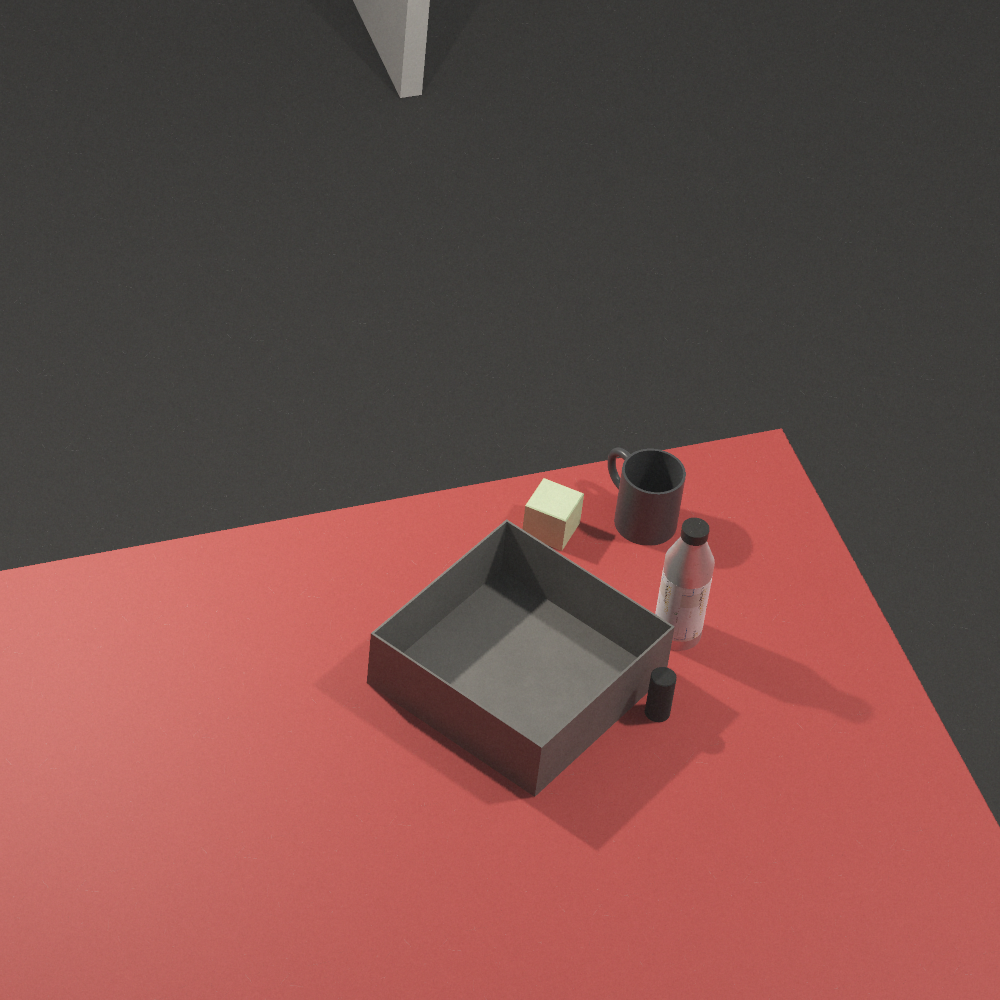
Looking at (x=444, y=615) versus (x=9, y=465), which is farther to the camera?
(x=9, y=465)

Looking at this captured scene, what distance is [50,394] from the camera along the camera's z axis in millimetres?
4970

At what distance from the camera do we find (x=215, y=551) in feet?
12.342

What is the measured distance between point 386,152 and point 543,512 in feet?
5.759

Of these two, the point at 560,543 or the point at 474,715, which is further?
the point at 560,543

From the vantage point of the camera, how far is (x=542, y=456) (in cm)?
496.5

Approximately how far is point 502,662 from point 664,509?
0.270m

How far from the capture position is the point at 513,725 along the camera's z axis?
11.864ft

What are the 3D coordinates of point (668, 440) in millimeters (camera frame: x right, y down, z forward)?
(251, -89, 5011)

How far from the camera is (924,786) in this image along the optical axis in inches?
142.06

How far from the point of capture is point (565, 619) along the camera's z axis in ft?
12.238

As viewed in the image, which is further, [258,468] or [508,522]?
[258,468]

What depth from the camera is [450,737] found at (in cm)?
359.6

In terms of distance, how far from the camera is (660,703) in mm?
3617

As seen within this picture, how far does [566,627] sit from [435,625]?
145 millimetres

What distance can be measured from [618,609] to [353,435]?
1351mm

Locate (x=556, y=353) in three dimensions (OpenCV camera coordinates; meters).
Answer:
(0.086, -0.223, 5.123)
